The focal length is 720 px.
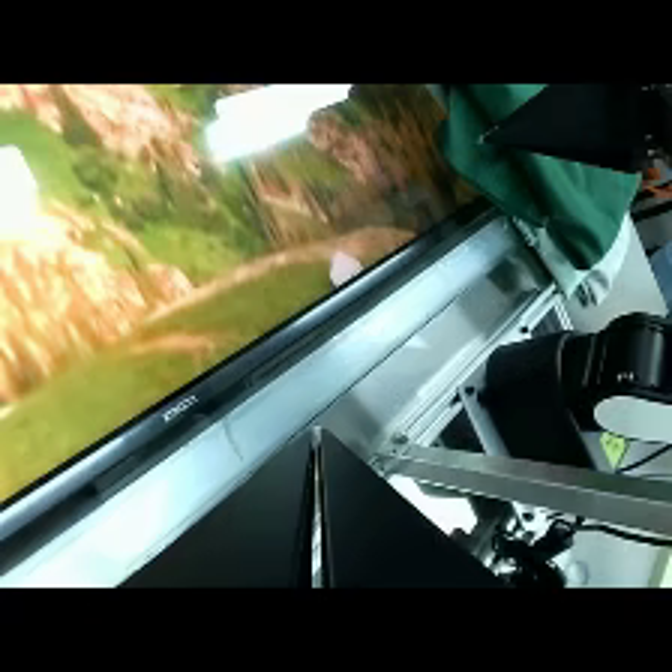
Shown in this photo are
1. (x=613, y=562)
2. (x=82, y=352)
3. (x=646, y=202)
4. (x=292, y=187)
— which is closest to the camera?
(x=82, y=352)

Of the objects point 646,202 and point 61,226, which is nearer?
point 61,226

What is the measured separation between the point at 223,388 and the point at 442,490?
0.23m

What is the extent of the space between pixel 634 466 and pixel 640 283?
11.79 inches

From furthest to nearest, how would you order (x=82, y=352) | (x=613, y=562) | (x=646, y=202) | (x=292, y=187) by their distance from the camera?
(x=646, y=202) → (x=613, y=562) → (x=292, y=187) → (x=82, y=352)

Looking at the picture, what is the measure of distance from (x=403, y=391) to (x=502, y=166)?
282 millimetres

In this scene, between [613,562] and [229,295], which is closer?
[229,295]

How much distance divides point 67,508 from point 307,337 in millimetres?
222

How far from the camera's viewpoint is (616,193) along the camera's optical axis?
79.7 cm

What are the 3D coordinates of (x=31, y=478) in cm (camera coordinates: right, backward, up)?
(-14.2, -36.3, -6.6)

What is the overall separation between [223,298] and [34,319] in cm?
13.3

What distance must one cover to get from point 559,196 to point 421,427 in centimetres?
31.6

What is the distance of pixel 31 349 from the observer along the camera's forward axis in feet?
1.24

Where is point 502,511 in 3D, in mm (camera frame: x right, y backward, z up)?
(168, -641, -146)

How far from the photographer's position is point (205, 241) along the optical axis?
480 millimetres

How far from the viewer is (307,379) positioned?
1.690ft

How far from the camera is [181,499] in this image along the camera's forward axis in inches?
16.60

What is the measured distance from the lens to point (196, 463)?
43.5cm

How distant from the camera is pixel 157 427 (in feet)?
1.38

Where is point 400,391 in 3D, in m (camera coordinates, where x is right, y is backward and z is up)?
(0.071, -0.587, -0.036)

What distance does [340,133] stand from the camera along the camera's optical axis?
60.9cm

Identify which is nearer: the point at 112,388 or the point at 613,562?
the point at 112,388

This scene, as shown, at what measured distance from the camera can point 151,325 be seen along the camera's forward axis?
0.44m
